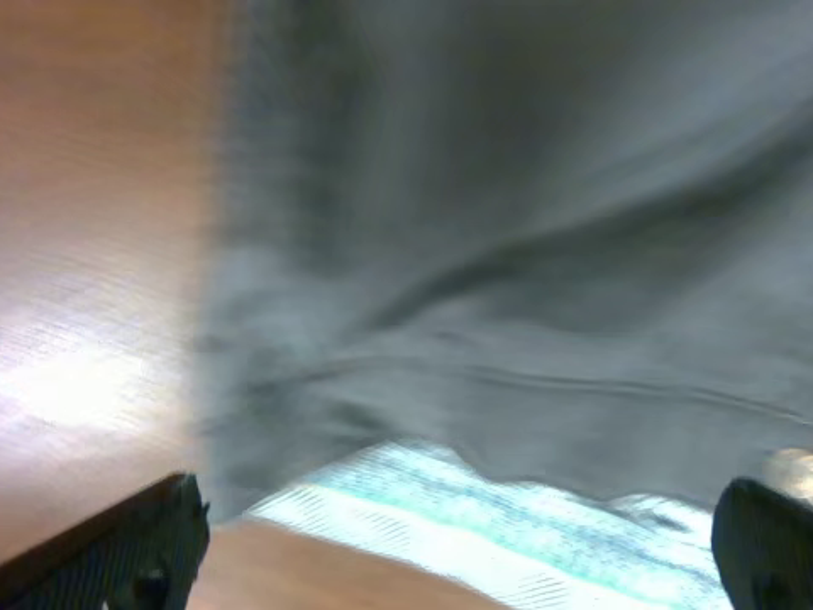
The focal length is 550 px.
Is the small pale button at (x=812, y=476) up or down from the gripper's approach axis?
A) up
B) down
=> B)
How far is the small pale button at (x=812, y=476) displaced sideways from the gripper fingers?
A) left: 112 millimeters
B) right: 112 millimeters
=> B)
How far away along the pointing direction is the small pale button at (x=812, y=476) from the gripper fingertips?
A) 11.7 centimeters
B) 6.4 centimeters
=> B)
